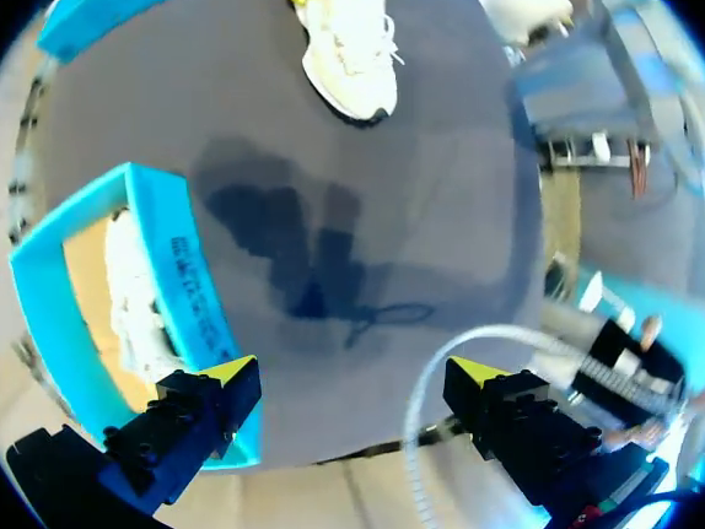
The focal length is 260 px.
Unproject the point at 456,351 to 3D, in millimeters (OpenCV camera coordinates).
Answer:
(205, 173, 465)

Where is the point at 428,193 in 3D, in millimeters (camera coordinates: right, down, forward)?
(116, -109, 376)

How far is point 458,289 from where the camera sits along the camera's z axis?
43.0cm

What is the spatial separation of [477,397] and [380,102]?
310mm

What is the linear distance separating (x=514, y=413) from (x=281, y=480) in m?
1.749

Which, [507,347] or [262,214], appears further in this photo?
[507,347]

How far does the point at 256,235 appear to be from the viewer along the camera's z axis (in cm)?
32.7

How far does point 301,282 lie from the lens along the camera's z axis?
357mm

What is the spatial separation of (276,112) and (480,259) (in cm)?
41.0

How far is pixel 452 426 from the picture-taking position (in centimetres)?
167.6

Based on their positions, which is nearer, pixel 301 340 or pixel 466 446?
pixel 301 340

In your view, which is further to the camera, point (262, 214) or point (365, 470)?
point (365, 470)

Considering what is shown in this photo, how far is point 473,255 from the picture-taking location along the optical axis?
423 mm

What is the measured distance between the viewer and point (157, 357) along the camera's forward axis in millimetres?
223

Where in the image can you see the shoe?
[350, 36]

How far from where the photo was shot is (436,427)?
158.5 cm

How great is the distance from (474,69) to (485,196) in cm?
25.7

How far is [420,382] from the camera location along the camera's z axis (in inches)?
18.05
